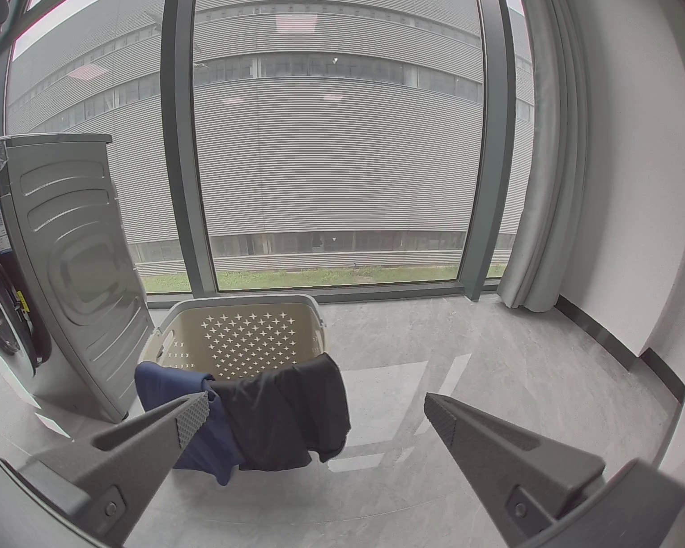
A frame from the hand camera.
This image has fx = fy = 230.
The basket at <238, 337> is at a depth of 58.3 centimetres.
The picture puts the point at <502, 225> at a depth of 121.9 centimetres.
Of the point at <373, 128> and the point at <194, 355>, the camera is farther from the point at <373, 128>.
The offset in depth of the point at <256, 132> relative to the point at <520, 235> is -22.3 centimetres.
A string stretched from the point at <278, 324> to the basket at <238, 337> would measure 12.0 centimetres.
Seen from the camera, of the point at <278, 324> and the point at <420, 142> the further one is the point at <420, 142>.
